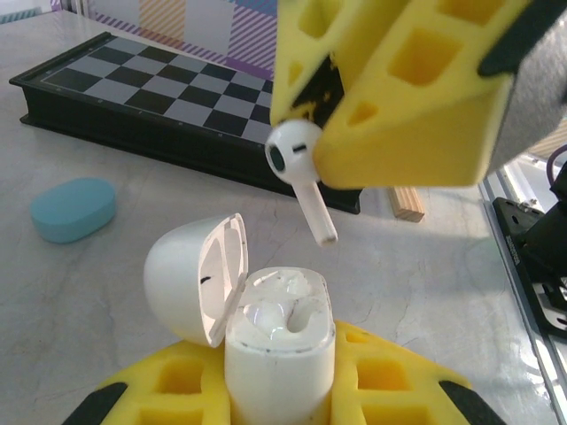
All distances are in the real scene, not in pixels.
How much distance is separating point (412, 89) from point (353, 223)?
296 mm

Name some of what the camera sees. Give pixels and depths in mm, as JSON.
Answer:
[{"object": "white charging case", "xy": [279, 345], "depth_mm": 55}, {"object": "white earbud", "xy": [297, 159], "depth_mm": 76}, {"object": "closed light blue case", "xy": [73, 208], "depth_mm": 252}]

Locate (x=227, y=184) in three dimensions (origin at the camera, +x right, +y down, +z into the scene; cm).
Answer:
(-5.1, -2.9, 35.0)

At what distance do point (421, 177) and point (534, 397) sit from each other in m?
0.281

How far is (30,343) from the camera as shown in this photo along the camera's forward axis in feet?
0.662

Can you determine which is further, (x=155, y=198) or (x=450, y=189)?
(x=450, y=189)

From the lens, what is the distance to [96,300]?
230mm

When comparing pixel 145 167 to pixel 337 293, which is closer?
pixel 337 293

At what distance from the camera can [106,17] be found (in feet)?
2.137

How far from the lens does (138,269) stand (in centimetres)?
25.6

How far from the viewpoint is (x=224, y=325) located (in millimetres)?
68

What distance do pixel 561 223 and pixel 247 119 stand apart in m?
0.332

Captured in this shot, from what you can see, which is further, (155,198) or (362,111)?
(155,198)

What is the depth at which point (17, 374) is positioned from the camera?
190mm

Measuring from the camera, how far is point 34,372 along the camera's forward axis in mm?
192

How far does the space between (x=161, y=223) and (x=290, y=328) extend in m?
0.250

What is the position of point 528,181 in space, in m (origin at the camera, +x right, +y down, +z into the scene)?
(0.384, -0.049, 0.528)

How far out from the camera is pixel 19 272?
0.232 metres
